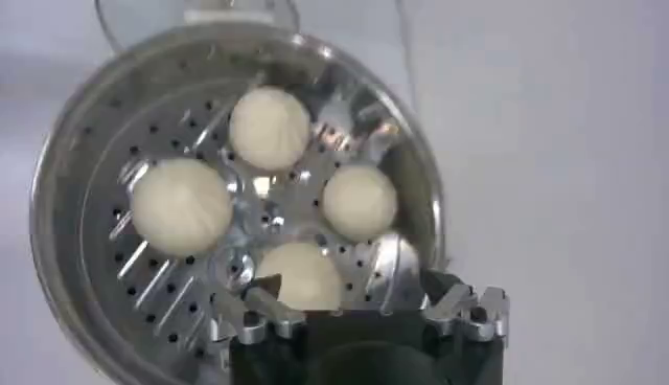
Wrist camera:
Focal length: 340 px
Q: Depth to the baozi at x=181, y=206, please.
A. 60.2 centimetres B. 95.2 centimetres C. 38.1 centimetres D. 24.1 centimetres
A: D
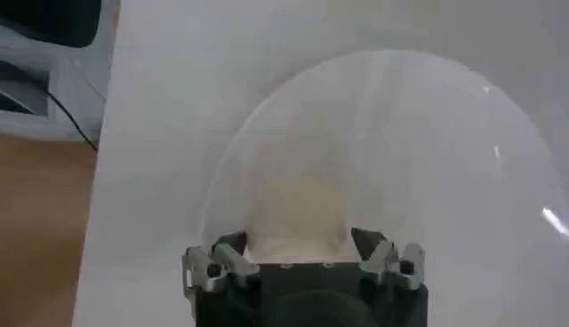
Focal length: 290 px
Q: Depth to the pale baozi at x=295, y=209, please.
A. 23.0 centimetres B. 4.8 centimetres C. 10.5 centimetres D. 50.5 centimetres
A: A
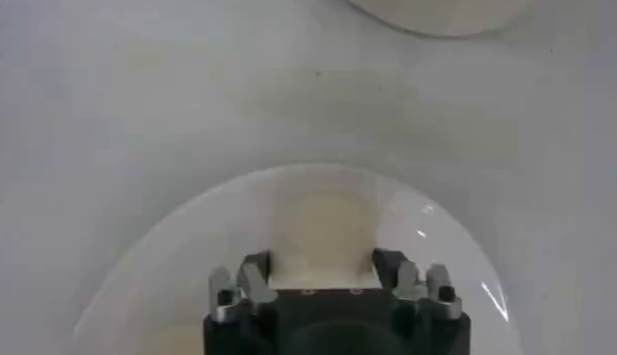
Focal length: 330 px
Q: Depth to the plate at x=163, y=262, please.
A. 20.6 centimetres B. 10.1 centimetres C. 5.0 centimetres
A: A
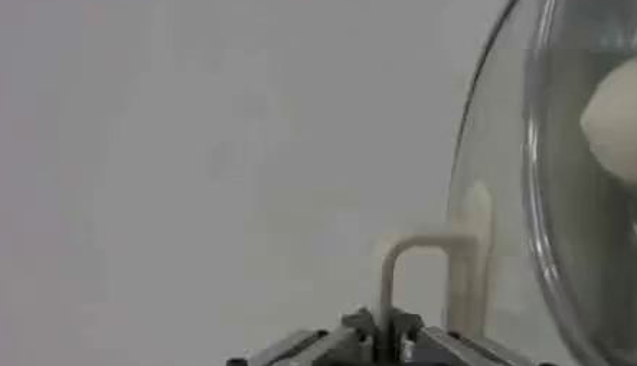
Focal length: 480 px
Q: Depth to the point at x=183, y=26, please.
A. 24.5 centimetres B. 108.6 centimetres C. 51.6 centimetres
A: C
